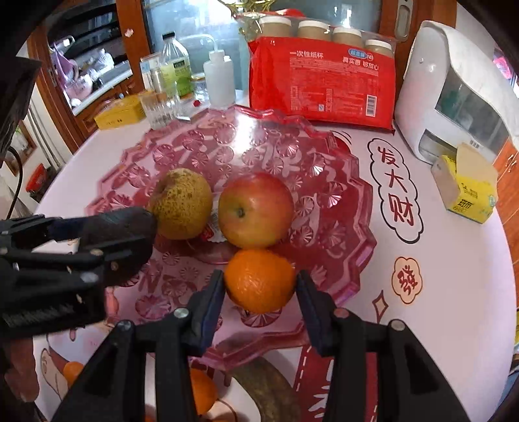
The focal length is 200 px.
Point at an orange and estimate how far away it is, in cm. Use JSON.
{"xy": [260, 279], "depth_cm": 10.3}
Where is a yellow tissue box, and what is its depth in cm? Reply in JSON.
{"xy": [123, 112], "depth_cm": 34.5}
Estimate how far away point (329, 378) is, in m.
0.130
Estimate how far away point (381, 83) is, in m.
0.239
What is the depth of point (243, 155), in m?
0.245
